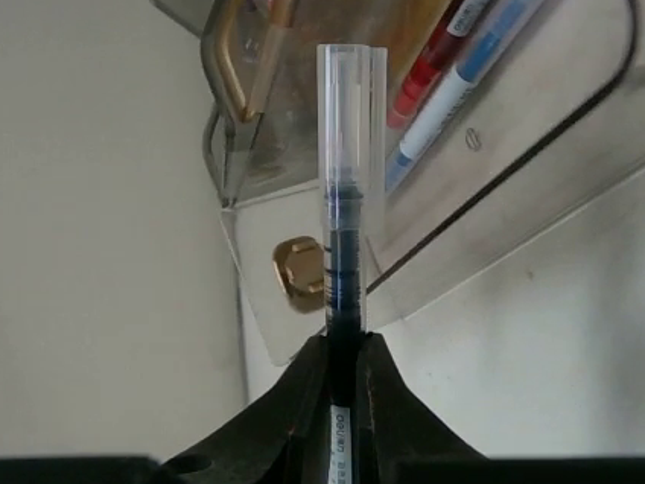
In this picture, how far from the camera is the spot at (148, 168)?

approx. 53.9 cm

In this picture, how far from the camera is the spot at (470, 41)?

approx. 18.5 cm

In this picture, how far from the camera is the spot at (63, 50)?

approx. 45.3 cm

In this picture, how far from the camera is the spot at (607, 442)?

approx. 18.0 cm

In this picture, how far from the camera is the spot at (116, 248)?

approx. 57.9 cm

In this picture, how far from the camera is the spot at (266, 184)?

approx. 28.9 cm

